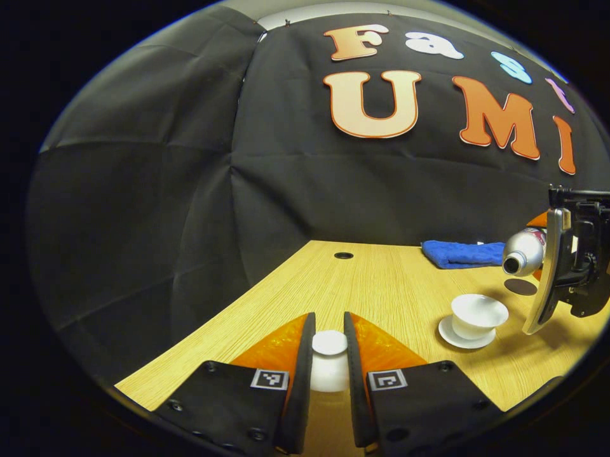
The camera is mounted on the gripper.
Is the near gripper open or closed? Partly open, nearly closed
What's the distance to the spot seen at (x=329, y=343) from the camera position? 0.100 meters
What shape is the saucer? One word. Round
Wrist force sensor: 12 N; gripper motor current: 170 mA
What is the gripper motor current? The gripper motor current is 170 mA.
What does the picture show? A gripper with orange fingers is over a wooden table with white dishware and a blue cloth, while another gripper holds a bottle at the right, in front of a black backdrop with colourful letters.
